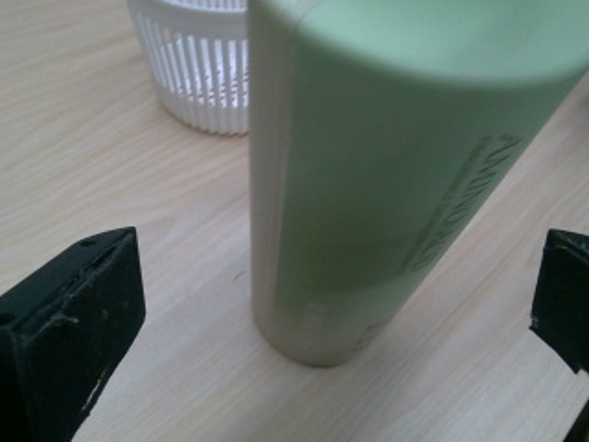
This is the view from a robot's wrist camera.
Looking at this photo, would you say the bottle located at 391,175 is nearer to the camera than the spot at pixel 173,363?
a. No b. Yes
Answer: b.
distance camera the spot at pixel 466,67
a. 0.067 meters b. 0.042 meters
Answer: a.
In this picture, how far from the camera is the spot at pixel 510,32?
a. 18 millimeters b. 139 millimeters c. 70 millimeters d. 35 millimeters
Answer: c.
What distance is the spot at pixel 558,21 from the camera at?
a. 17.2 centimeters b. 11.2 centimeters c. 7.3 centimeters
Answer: c.
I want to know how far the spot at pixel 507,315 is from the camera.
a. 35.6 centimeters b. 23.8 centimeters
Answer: b.
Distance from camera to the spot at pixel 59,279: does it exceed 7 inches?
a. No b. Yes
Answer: a.
